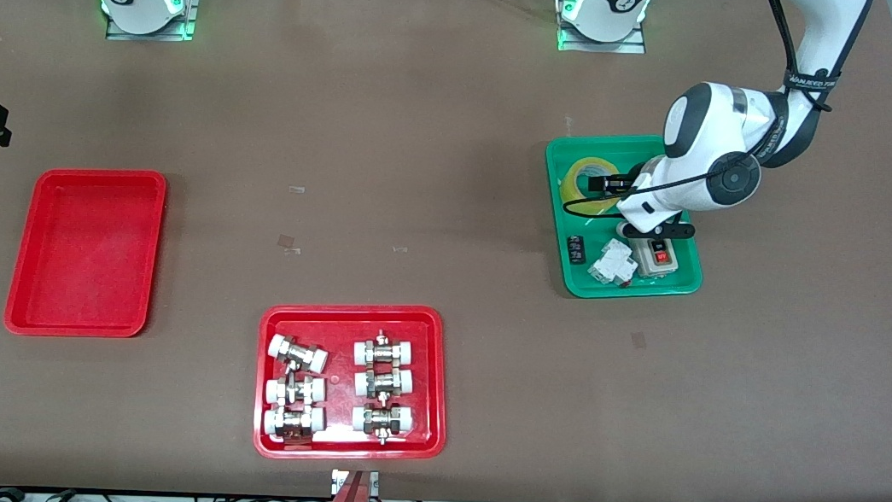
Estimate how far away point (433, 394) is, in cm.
99.3
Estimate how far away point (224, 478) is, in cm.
96.9
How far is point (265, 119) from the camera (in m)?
1.20
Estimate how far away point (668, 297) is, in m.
1.06
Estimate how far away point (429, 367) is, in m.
1.01
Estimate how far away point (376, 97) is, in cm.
121.5
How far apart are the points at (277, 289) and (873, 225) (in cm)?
120.2
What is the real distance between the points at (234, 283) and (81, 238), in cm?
32.3
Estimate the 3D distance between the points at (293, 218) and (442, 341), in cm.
38.2
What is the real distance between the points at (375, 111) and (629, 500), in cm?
88.0
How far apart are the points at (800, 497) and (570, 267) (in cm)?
53.9
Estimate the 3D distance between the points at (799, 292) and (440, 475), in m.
0.78
